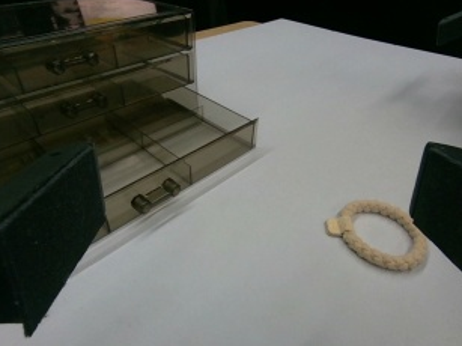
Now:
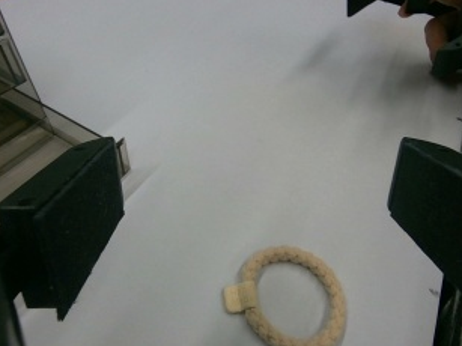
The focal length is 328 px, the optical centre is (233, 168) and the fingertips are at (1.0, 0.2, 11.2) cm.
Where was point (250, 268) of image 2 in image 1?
[348, 209]
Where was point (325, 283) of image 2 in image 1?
[409, 229]
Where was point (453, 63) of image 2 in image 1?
out of view
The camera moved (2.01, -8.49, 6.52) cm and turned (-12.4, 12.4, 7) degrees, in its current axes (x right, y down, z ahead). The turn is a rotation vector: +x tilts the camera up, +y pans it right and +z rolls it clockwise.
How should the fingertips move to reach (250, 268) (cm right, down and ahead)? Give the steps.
Match in image 1: (348, 209)
Lens distortion: small
With the camera's turn undone = (348, 209) rotated by (12.4, -12.4, -7) degrees = (272, 128)
Parallax in y = 128 - 268 = -140 px
Pixels from centre = 128 - 168 = -40 px
Depth = (focal length * move down - pixels from centre * move ahead) / parallax = (328 * (-8.49) - (-40) * 6.52) / (-140) = (-2784.72 - (-260.8)) / (-140) = -2523.92 / (-140) = 18.0 cm
Right of the camera = (x - centre x) * depth / focal length = (250 - 233) * 18.0 / 328 = 0.9 cm
Down from the camera = (y - centre y) * depth / focal length = (268 - 168) * 18.0 / 328 = 5.5 cm
Offset = (right, down, depth) - fingertips = (0.9, 5.5, 18.0) - (1.0, 0.2, 11.2) = (-0.1, 5.3, 6.8) cm
Would closing now pinch that exact spot? no
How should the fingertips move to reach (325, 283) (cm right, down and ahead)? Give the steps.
Match in image 1: (409, 229)
Lens distortion: small
With the camera's turn undone = (409, 229) rotated by (12.4, -12.4, -7) degrees = (326, 139)
Parallax in y = 139 - 283 = -144 px
Pixels from centre = 139 - 168 = -29 px
Depth = (focal length * move down - pixels from centre * move ahead) / parallax = (328 * (-8.49) - (-29) * 6.52) / (-144) = (-2784.72 - (-189.08)) / (-144) = -2595.64 / (-144) = 18.0 cm
Right of the camera = (x - centre x) * depth / focal length = (325 - 233) * 18.0 / 328 = 5.0 cm
Down from the camera = (y - centre y) * depth / focal length = (283 - 168) * 18.0 / 328 = 6.3 cm
Offset = (right, down, depth) - fingertips = (5.0, 6.3, 18.0) - (1.0, 0.2, 11.2) = (4.0, 6.1, 6.8) cm
Would closing now pinch that exact spot? no
